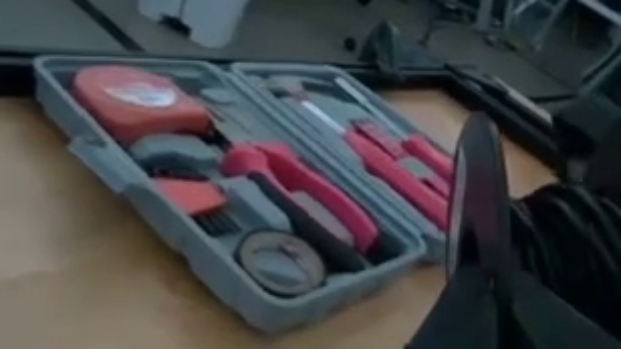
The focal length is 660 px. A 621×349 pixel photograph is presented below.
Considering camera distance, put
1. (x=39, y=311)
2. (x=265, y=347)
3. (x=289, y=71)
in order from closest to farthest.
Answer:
(x=39, y=311) < (x=265, y=347) < (x=289, y=71)

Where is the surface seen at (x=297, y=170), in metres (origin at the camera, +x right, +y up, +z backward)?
(-0.006, 0.002, -0.383)

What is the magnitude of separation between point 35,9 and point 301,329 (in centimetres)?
236.6

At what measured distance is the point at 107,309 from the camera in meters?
0.276

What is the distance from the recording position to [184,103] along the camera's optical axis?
383 millimetres

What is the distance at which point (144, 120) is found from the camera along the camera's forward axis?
358 mm

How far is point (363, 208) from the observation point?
1.235 ft

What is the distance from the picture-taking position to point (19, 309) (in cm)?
26.2

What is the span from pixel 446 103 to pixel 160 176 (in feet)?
1.323

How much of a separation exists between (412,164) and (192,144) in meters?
0.160

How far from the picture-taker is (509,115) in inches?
26.41

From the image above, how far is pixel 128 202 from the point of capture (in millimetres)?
338

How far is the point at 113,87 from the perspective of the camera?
1.222ft

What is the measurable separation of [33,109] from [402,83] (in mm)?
351

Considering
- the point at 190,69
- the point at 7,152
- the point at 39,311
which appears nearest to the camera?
the point at 39,311

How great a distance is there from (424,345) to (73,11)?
8.650ft

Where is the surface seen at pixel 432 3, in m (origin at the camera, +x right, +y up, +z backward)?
(0.583, 0.816, -3.067)

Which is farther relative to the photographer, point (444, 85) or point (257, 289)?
point (444, 85)

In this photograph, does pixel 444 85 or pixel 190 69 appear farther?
pixel 444 85

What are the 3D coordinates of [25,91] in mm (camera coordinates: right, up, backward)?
(-147, 43, -381)

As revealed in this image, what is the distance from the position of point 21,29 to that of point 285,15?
147.1cm

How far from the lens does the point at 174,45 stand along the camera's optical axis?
260.0cm
